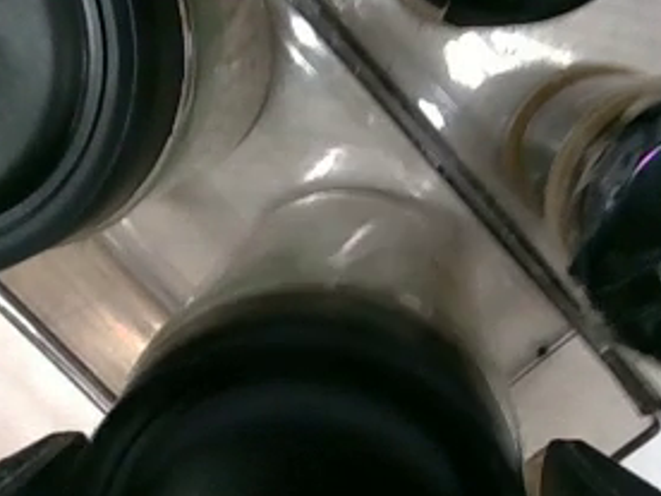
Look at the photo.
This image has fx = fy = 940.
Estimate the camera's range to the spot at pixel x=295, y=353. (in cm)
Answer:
11.7
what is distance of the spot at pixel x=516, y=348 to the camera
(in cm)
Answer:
23.5
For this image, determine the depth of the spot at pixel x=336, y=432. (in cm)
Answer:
11.2
